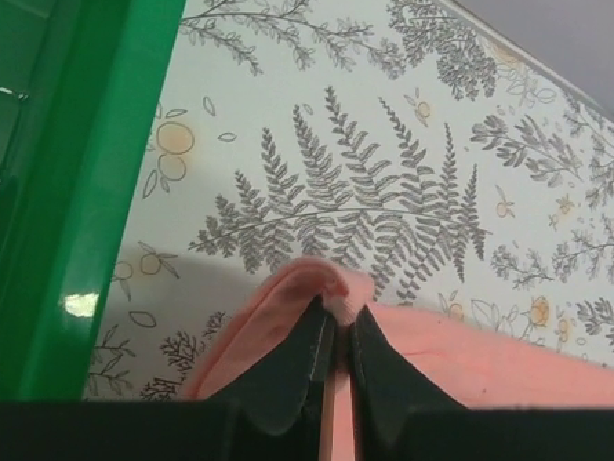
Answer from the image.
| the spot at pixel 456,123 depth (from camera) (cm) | 26.9 |
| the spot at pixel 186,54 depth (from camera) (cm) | 19.2 |
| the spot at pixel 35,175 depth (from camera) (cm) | 14.8 |
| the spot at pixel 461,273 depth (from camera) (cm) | 26.3 |
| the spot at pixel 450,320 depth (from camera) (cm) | 24.8 |
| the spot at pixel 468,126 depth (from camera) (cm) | 27.5 |
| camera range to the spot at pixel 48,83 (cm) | 16.0 |
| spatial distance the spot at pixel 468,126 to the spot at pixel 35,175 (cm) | 20.4 |
